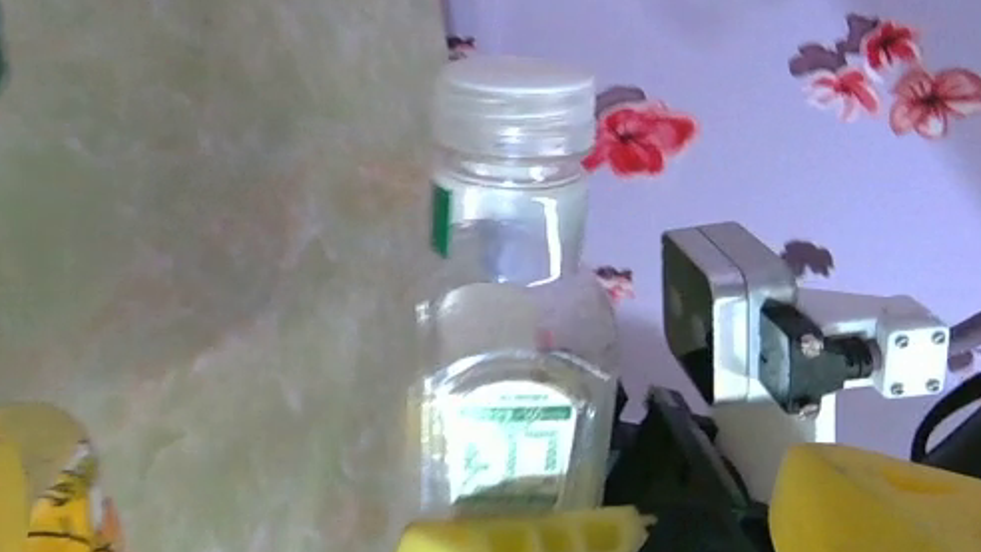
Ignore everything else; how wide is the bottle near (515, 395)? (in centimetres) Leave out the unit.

4.5

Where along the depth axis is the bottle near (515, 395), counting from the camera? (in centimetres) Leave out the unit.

19.2

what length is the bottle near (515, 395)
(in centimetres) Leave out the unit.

11.7

